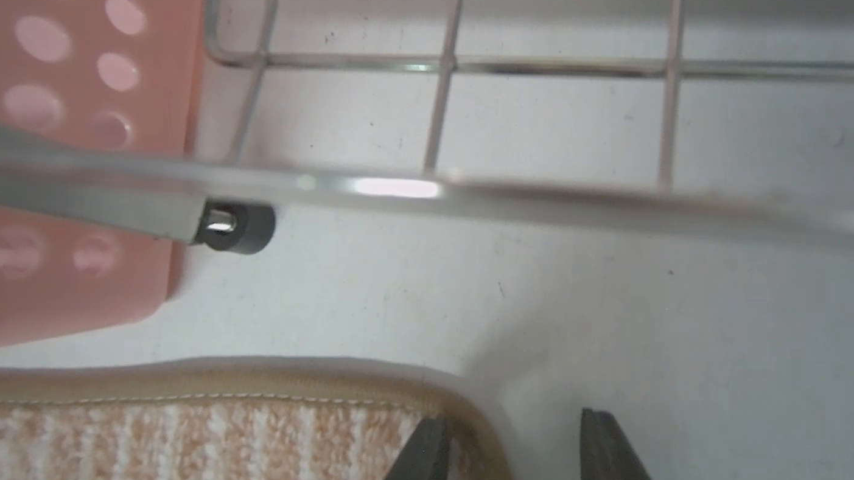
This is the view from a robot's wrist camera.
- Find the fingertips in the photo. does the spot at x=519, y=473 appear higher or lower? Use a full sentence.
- In the photo, the spot at x=519, y=473 appears lower than the fingertips.
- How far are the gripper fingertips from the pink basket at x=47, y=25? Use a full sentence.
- Distance from the claw tips to the pink basket at x=47, y=25 is estimated at 0.120 meters.
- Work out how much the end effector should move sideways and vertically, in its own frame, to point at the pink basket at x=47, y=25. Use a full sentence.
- To center the pink basket at x=47, y=25 on the tool axis, the gripper moves 0.087 meters left and 0.079 meters up.
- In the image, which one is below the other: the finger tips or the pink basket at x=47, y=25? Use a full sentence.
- In the image, the finger tips are below the pink basket at x=47, y=25.
